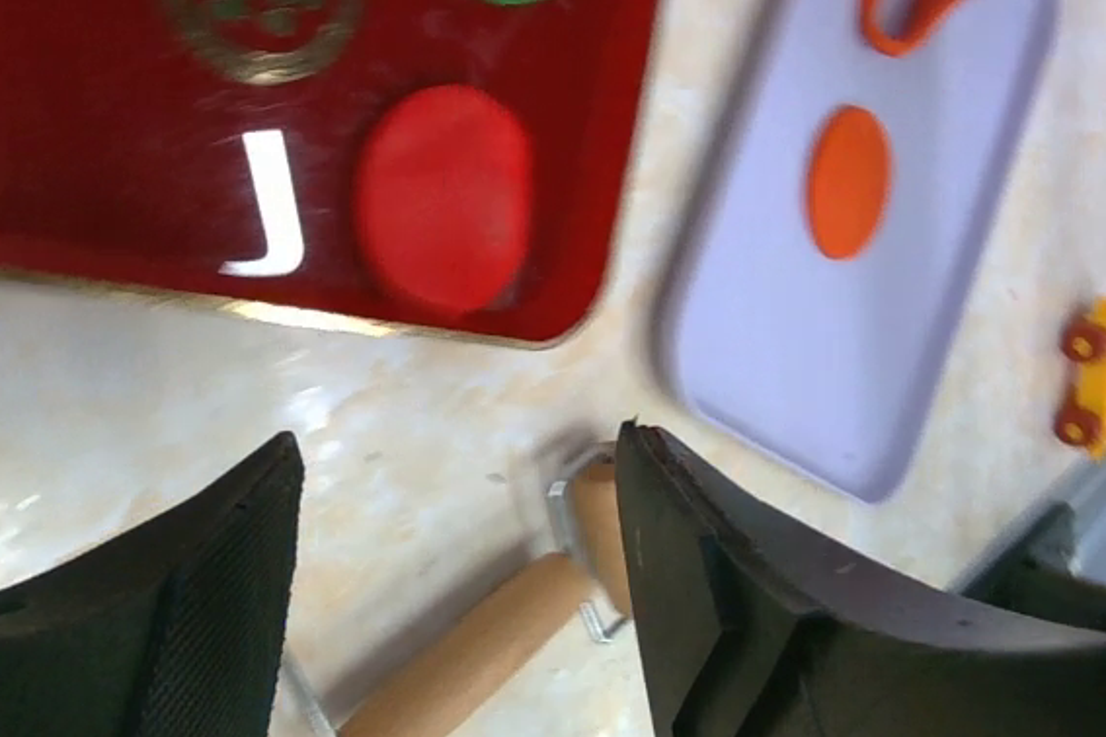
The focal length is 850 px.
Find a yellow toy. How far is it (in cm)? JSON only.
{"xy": [1099, 338], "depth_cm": 57.1}
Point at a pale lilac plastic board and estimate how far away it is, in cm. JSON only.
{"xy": [806, 338], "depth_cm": 37.3}
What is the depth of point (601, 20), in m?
0.261
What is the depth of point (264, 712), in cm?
11.6
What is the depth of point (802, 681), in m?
0.070
